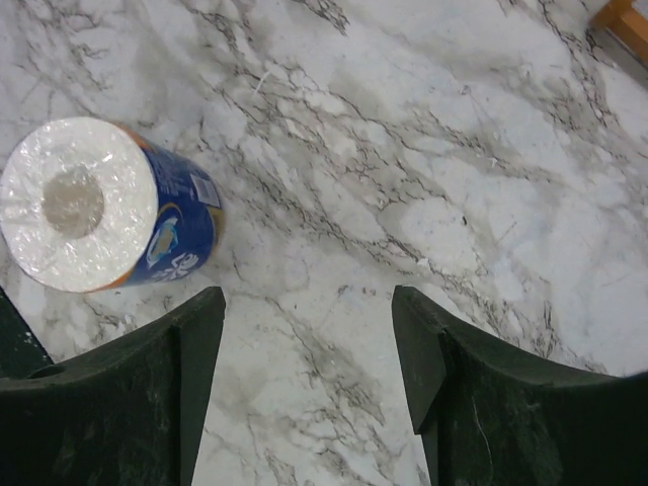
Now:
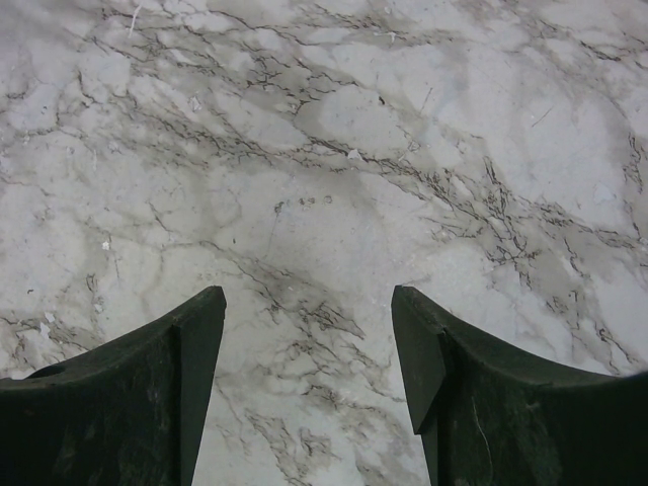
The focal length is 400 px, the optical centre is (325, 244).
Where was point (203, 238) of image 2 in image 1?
[269, 295]
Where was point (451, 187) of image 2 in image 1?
[504, 319]
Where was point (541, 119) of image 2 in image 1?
[614, 282]
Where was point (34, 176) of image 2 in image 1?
hidden
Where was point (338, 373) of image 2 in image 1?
[353, 446]
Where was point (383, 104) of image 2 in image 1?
[464, 224]
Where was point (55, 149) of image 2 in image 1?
hidden
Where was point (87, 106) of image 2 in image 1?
[201, 150]
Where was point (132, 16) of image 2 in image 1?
[259, 79]
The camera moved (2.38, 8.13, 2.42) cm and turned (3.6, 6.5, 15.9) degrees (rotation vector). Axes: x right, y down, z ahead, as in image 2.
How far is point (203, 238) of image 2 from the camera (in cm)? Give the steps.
Same point in image 1: (269, 295)
Lens distortion: small
Corrected for the turn = (269, 295) rotated by (-3.6, -6.5, -15.9) degrees = (242, 342)
Disparity in y = 342 − 238 = 104 px
Pixels from centre = 342 − 244 = 98 px
Depth = (focal length × move down − pixels from centre × move ahead) / disparity = (400 × 8.13 − 98 × 2.42) / 104 = (3252 − 237.16) / 104 = 3014.84 / 104 = 29.0 cm
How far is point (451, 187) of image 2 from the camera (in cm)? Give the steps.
Same point in image 1: (504, 319)
Lens distortion: small
Corrected for the turn = (504, 319) rotated by (-3.6, -6.5, -15.9) degrees = (470, 297)
Disparity in y = 297 − 187 = 110 px
Pixels from centre = 297 − 244 = 53 px
Depth = (focal length × move down − pixels from centre × move ahead) / disparity = (400 × 8.13 − 53 × 2.42) / 110 = (3252 − 128.26) / 110 = 3123.74 / 110 = 28.4 cm
